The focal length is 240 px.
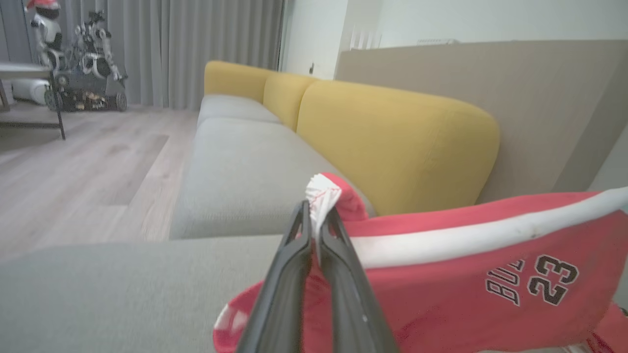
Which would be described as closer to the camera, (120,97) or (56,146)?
(56,146)

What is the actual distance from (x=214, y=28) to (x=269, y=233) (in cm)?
344.3

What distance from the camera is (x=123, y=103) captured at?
259.3cm

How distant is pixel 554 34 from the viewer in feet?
2.622

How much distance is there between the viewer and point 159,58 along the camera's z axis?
9.550 ft

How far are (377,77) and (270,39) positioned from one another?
8.530 ft

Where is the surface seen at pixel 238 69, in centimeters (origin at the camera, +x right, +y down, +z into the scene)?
(-81.2, -126.1, 255.1)

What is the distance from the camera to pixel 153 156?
161.5 centimetres

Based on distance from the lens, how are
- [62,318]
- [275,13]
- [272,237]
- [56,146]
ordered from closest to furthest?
[62,318]
[272,237]
[56,146]
[275,13]

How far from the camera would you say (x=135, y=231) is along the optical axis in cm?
92.1

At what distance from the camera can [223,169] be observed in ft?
2.356

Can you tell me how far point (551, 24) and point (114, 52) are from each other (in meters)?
3.892

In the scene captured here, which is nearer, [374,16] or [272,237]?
[272,237]

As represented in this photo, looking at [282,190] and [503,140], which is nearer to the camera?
[282,190]

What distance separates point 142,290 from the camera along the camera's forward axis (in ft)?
0.973

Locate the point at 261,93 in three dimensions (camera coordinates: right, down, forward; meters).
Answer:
(-0.586, -1.037, 2.640)

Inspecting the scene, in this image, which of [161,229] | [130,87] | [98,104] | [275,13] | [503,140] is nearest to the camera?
[503,140]

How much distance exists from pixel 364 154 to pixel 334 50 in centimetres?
131.5

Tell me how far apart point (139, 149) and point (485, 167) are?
79.78 inches

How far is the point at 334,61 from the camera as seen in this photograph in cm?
181.0

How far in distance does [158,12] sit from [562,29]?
12.089 ft

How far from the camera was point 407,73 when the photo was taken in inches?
44.48

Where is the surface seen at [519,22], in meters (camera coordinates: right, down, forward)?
(0.826, -0.661, 0.910)
